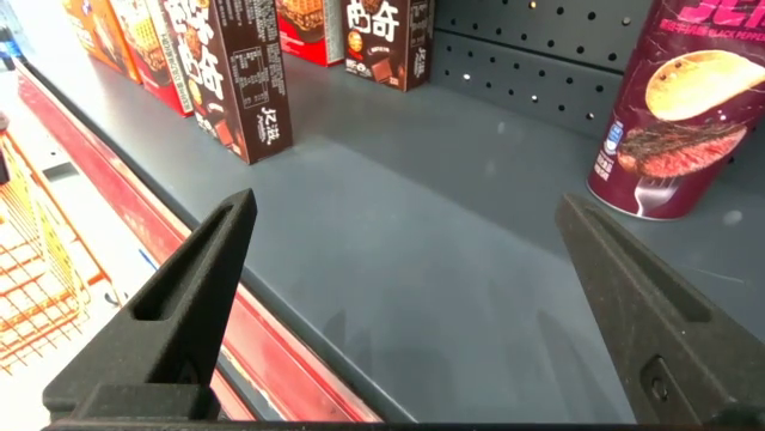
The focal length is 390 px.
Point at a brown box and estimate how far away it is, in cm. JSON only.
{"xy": [386, 24], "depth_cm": 41.7}
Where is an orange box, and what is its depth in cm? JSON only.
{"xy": [104, 28], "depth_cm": 45.0}
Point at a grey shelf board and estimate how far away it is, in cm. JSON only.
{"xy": [410, 268], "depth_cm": 25.1}
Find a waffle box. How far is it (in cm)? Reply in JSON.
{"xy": [301, 28], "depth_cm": 48.4}
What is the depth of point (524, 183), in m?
0.319
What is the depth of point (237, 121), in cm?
30.8
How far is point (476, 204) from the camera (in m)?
0.299
